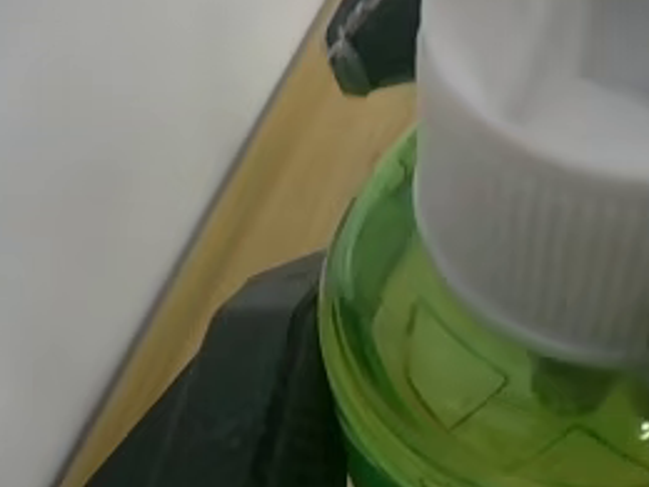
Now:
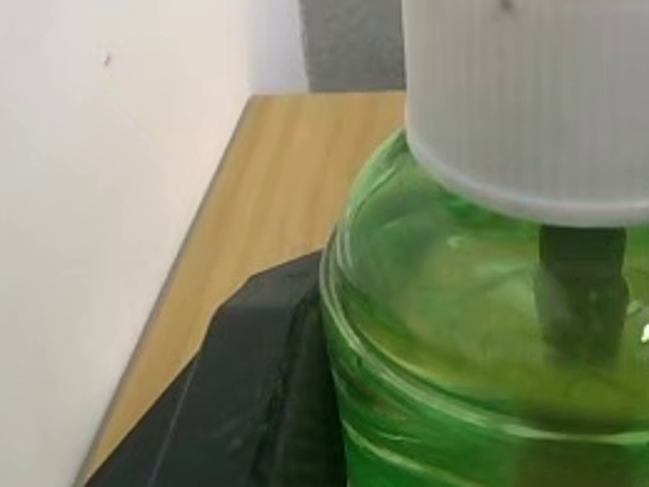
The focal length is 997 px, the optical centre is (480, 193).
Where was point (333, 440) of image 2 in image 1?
on the gripper
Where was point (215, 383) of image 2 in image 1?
on the gripper
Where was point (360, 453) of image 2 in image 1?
on the gripper
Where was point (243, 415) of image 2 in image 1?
on the gripper
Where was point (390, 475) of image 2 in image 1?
on the gripper
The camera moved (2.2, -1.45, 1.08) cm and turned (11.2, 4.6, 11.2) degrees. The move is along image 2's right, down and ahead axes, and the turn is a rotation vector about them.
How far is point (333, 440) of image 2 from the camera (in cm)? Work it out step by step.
In image 1: it moves with the camera, so can't triangulate
Depth by eye ≈ 7.6 cm
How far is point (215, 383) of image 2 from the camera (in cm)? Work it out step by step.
In image 1: it moves with the camera, so can't triangulate
Depth by eye ≈ 6.9 cm
